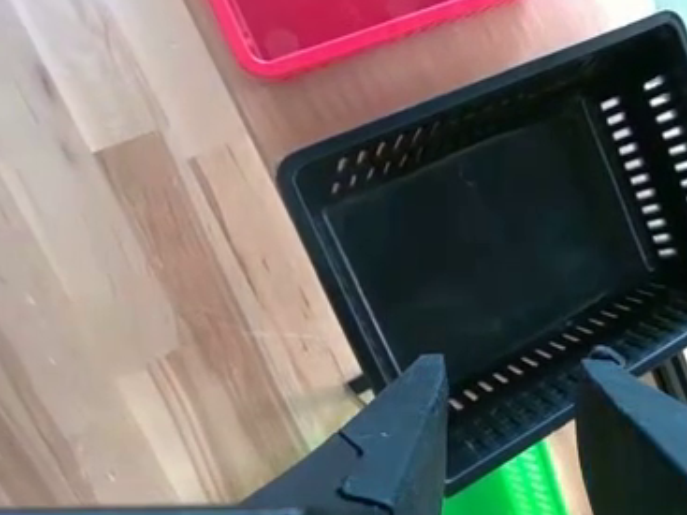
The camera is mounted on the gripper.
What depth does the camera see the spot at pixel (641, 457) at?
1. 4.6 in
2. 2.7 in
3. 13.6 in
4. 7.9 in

2.

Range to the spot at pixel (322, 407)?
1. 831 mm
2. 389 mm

2.

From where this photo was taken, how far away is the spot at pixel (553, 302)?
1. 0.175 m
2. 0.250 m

2.

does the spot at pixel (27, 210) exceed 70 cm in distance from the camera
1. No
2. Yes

1.

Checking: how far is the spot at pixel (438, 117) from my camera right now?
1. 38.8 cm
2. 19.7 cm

2.

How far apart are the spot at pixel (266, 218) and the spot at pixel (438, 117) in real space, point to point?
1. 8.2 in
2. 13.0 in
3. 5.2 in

1.

